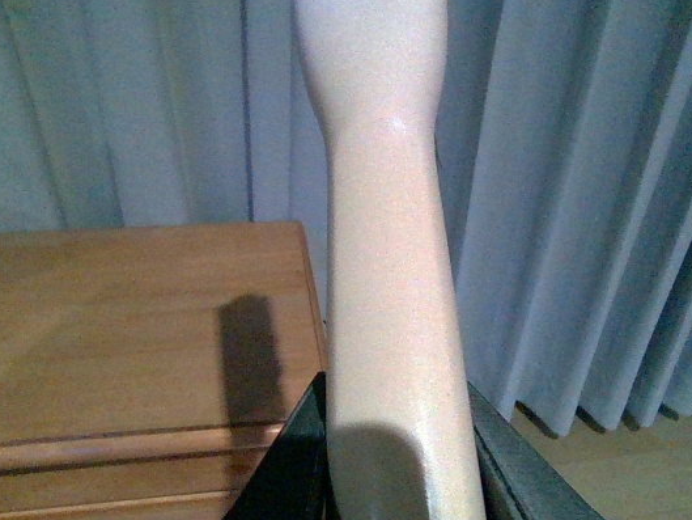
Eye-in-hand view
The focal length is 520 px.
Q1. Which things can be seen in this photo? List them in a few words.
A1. pale rod, dark gripper, wooden furniture, curtains, floor

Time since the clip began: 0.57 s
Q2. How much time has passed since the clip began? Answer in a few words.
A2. 0.57 s

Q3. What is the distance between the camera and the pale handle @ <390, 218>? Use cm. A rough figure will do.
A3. Approx. 9 cm

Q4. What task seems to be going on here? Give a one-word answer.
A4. holding

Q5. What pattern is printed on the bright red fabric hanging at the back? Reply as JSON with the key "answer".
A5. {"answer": "The fabric is not bright red; it is plain pale blue-grey with no printed pattern."}

